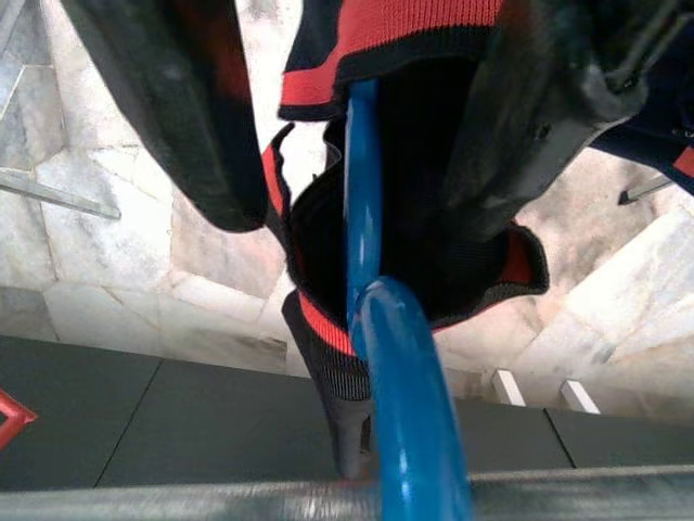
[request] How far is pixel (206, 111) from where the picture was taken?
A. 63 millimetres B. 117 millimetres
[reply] A
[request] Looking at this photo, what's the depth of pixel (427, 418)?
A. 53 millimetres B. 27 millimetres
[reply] A
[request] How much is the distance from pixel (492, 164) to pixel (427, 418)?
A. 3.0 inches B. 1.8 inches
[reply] B
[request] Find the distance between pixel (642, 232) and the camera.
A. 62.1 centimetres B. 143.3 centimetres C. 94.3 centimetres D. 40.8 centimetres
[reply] C
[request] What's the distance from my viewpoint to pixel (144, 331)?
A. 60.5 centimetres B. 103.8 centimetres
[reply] B
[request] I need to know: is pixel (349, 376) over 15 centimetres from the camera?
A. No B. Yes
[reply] A
